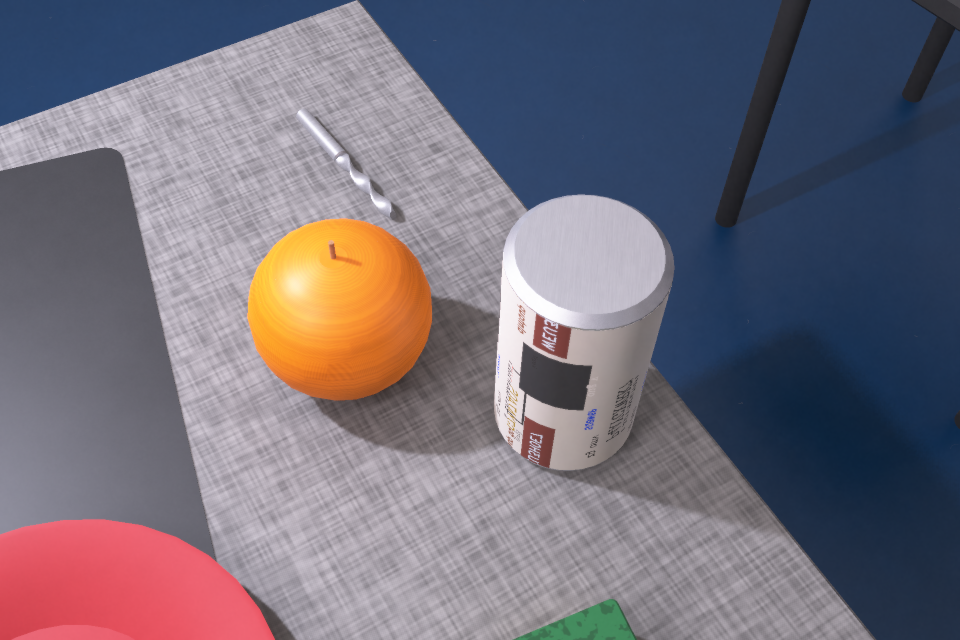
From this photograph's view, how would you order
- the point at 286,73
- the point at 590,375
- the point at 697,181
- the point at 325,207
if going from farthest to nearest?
the point at 697,181, the point at 286,73, the point at 325,207, the point at 590,375

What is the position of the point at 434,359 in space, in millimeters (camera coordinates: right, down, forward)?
(-22, 19, 523)

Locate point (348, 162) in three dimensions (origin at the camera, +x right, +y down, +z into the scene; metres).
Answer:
(-0.072, -0.087, 0.586)

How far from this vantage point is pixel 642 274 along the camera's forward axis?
40.2 centimetres

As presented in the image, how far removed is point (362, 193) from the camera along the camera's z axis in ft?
1.916

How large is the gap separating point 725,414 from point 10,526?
2.914 feet

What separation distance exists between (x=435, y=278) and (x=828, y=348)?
2.755 feet

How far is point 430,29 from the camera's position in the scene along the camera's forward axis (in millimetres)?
1579

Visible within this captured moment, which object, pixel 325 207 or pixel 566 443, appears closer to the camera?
pixel 566 443

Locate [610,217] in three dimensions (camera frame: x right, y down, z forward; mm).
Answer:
(51, -40, 417)

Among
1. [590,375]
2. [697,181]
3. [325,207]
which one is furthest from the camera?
[697,181]

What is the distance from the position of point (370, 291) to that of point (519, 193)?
3.147ft

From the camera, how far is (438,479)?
48.6 cm

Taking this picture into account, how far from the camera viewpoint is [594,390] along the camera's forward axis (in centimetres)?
42.8

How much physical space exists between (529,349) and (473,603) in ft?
0.382

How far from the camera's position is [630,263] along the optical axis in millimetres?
405

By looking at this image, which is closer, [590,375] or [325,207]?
[590,375]

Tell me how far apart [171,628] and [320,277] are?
156 millimetres

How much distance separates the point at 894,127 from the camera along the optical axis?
4.860 ft

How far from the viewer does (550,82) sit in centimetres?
151.9

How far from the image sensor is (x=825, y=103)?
59.30 inches

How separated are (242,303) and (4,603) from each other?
0.584 ft
